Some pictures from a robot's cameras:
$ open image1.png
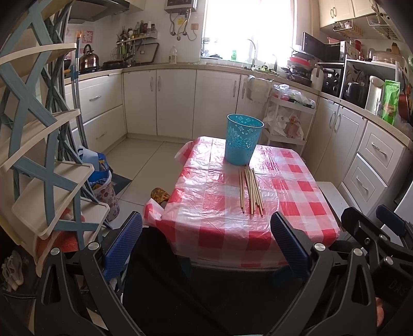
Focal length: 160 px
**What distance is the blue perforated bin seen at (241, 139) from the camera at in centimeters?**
Approximately 50.5 cm

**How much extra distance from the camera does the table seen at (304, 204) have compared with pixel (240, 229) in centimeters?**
Approximately 8.0 cm

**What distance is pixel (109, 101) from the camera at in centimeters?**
Approximately 115.5 cm

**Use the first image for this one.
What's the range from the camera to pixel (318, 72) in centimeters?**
Approximately 100.5 cm

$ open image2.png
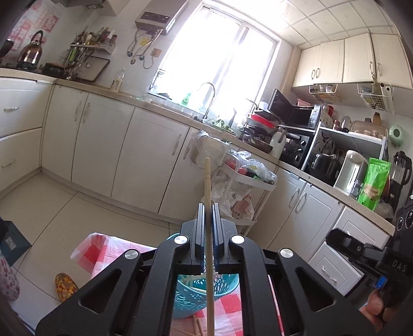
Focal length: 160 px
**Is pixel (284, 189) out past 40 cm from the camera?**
Yep

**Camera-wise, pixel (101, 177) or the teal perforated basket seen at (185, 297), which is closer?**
The teal perforated basket seen at (185, 297)

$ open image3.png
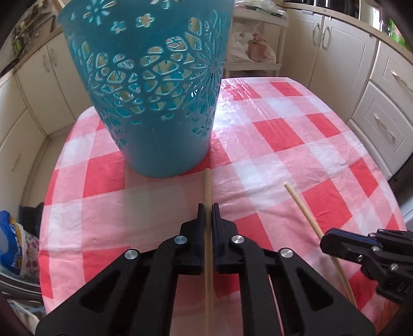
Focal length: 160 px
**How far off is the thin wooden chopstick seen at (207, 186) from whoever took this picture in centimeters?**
Approximately 14.4 cm

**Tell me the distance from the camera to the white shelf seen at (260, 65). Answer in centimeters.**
Approximately 66.0 cm

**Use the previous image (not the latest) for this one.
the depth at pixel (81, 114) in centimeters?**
Approximately 76.7 cm

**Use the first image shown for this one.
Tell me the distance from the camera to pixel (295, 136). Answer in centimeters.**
Approximately 114.5 cm

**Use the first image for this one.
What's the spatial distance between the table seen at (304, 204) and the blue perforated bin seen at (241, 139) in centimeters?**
Approximately 29.4 cm

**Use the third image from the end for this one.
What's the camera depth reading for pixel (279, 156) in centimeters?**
Approximately 64.8 cm

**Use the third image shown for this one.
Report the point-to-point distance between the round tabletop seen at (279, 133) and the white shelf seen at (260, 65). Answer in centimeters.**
Approximately 69.9 cm

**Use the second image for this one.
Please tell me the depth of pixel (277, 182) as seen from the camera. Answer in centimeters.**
Approximately 112.3 cm

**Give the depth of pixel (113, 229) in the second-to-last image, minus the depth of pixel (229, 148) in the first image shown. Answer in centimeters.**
29.0 cm

